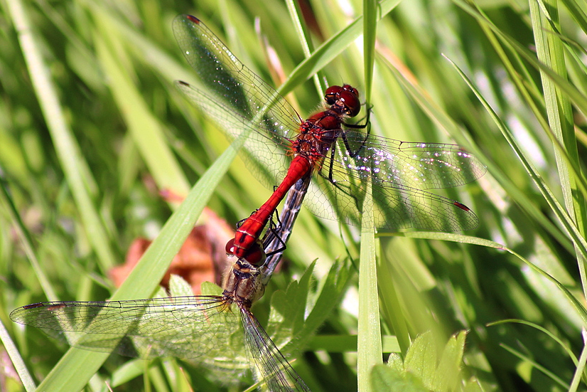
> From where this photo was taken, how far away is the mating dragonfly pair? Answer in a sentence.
I'd estimate 6.9 cm.
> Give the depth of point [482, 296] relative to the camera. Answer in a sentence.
It's about 7.9 cm away.
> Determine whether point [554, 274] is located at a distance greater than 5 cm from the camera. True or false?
True.
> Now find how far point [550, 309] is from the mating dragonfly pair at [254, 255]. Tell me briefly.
approx 4.3 cm
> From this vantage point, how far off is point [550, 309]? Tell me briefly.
7.5 cm from the camera.
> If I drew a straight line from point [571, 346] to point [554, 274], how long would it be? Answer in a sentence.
My estimate is 1.0 cm.
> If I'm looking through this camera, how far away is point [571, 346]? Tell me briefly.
Depth: 7.2 cm.
